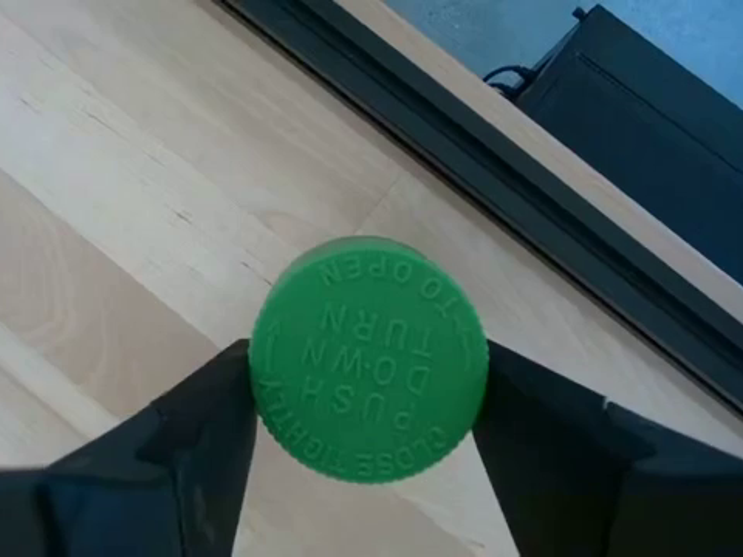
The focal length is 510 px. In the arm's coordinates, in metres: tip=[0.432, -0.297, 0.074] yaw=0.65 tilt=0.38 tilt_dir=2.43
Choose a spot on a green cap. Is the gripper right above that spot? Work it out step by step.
Green cap: pixel (271, 372)
Spot straight below the gripper: (365, 363)
Offset right in the picture ≈ -0.017 m
Offset up in the picture ≈ 0.001 m
Picture right, in the arm's axes = (cos(yaw), sin(yaw)) = (cos(0.65), sin(0.65)) = (0.796, 0.605)
Picture up, in the arm's axes = (-sin(yaw), cos(yaw)) = (-0.605, 0.796)
Move = offset right × picture right + offset up × picture up = -0.017 × (0.796, 0.605) + 0.001 × (-0.605, 0.796) = (-0.014, -0.009) m
Target = tip + move = (0.432, -0.297) + (-0.014, -0.009) = (0.418, -0.306) m
Length of the move = √((-0.014)² + (-0.009)²) = 0.017 m
Lined up (within 0.02 m)? 0.017 < 0.02, so yes
